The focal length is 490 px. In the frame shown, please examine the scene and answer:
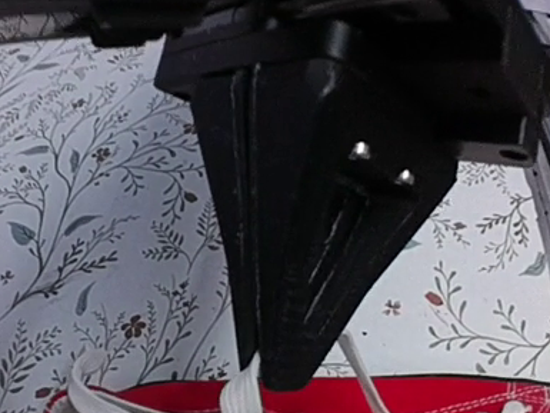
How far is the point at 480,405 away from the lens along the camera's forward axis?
18.0 cm

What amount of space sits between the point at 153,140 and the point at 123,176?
0.142 ft

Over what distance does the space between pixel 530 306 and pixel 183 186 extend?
23.6cm

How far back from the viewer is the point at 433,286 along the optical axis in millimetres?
266

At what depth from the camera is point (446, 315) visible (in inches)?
9.94

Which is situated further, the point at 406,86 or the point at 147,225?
the point at 147,225

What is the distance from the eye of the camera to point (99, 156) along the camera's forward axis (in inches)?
14.21

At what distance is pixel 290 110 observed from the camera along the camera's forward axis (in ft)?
0.336

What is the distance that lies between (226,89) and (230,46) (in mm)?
12

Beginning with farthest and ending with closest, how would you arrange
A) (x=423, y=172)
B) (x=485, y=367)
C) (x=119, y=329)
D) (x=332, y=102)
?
1. (x=119, y=329)
2. (x=485, y=367)
3. (x=423, y=172)
4. (x=332, y=102)

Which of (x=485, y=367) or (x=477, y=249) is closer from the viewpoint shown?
(x=485, y=367)

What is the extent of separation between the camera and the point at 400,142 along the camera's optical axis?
117 mm

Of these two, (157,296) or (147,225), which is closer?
(157,296)

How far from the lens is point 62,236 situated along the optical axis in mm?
303

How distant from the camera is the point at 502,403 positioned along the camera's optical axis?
179mm

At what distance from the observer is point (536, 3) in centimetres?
54.5

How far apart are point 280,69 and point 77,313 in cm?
21.3

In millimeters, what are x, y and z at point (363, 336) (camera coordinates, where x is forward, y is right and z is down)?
(246, 47, 67)

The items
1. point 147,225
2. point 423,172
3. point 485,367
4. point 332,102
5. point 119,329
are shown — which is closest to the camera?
point 332,102

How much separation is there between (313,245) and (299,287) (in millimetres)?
11

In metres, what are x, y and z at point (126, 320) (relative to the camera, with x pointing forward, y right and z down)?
(0.256, -0.082, 0.063)

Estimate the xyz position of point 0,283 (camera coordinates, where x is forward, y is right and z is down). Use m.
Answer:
(0.277, -0.176, 0.047)
